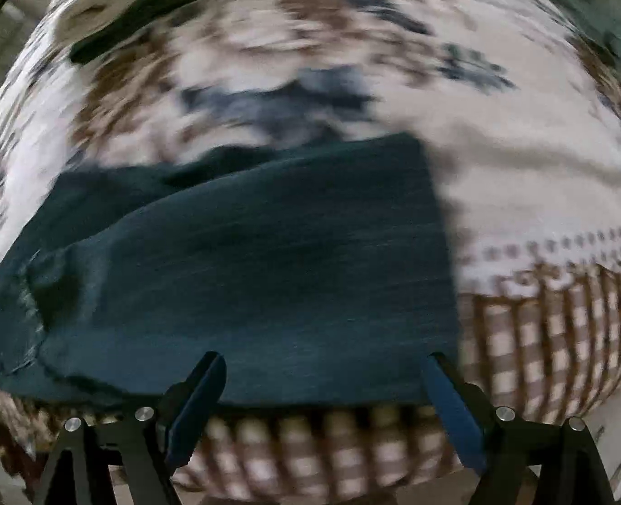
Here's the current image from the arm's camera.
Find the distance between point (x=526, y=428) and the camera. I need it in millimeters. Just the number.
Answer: 49
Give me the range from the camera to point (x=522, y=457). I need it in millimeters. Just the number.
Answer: 39
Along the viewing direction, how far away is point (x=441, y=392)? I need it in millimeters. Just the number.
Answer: 83
